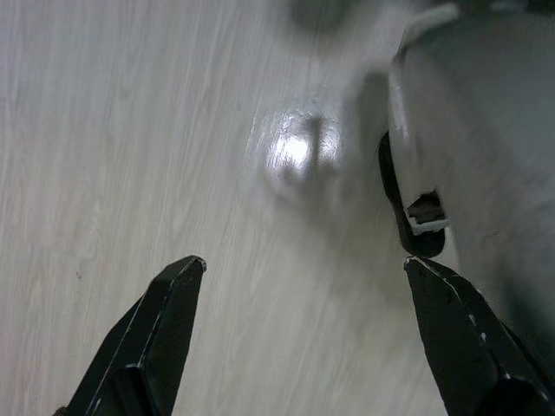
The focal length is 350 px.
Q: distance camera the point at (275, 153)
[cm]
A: 52.9 cm
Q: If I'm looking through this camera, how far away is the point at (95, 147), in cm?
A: 54.5 cm
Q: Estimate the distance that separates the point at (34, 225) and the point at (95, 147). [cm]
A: 17.7 cm
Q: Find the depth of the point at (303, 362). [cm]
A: 60.2 cm
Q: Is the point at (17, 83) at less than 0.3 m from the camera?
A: Nope
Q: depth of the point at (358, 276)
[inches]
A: 22.1 in
